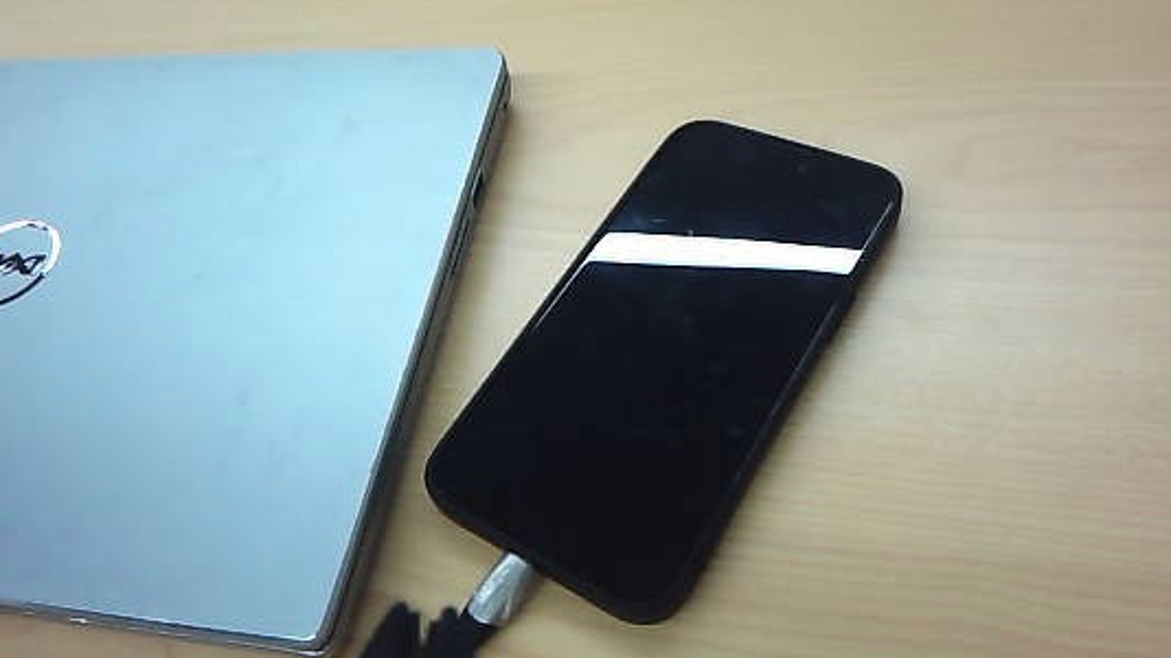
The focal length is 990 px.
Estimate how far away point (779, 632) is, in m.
0.24
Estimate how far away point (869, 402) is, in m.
0.28
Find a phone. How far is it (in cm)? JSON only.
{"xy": [604, 452], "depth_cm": 27.1}
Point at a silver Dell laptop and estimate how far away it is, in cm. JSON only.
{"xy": [126, 325], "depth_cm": 32.4}
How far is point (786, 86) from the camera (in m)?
0.37
